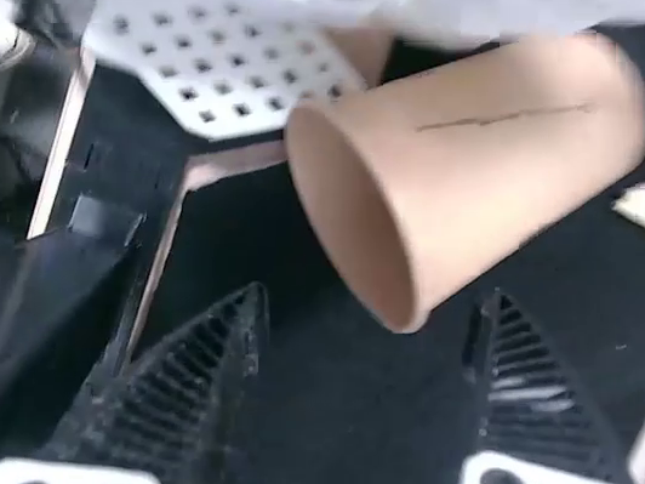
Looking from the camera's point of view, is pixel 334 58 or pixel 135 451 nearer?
pixel 135 451

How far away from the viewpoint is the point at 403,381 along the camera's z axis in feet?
0.688

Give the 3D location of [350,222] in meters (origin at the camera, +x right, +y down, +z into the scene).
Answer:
(0.010, -0.007, 0.185)

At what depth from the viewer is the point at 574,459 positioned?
0.278 ft

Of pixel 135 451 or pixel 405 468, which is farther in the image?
pixel 405 468

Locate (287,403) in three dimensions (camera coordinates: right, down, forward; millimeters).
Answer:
(-13, 60, 206)

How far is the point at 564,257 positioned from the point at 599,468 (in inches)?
5.21

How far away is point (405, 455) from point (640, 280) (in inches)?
4.32

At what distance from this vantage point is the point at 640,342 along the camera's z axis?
0.217 meters

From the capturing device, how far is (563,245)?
20.3cm

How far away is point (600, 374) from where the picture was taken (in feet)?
0.708

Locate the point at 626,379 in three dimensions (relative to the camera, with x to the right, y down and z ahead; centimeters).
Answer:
(11.6, 5.2, 21.8)

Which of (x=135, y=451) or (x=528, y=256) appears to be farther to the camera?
(x=528, y=256)

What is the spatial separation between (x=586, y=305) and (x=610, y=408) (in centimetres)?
4.4

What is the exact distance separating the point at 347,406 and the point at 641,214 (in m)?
0.129

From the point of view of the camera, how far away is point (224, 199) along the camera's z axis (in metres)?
0.191

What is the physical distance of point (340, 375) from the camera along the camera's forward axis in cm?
20.7

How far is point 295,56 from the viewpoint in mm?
182

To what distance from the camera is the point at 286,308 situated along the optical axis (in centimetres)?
20.1

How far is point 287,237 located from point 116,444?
11.7cm
